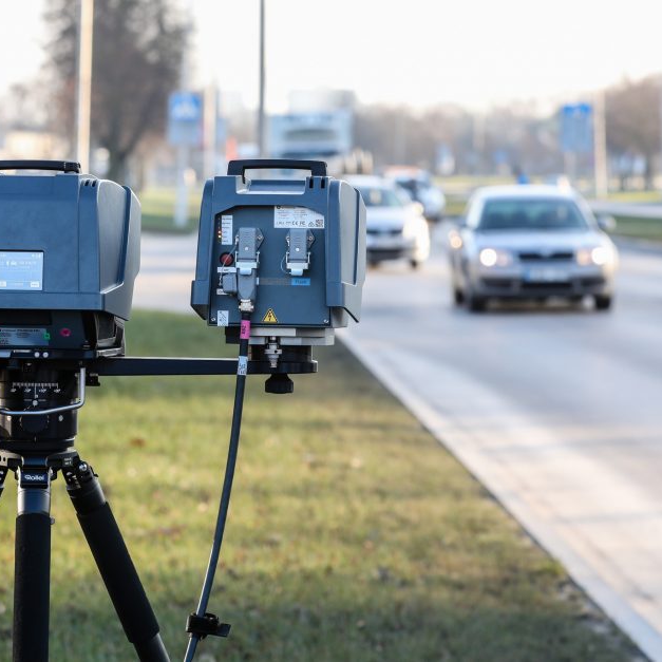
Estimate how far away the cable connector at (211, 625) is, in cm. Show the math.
Opposite edges: (186, 628), (230, 626)
True span ~ 8.9 cm
Span in the image = sqrt((230 - 186)**2 + (628 - 626)**2) = 44 px
Focal length ~ 1660 px
Distance from the camera = focal length * true span / span in the image = 1660 * 8.9 / 44 = 335.8 cm
